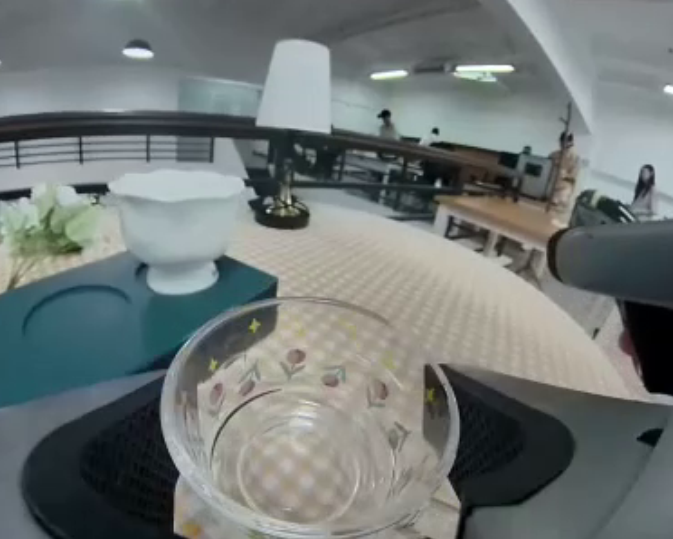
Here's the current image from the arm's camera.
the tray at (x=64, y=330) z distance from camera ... 128 mm.
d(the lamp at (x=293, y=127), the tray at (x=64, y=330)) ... 459 mm.
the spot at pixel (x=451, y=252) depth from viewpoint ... 614 mm.
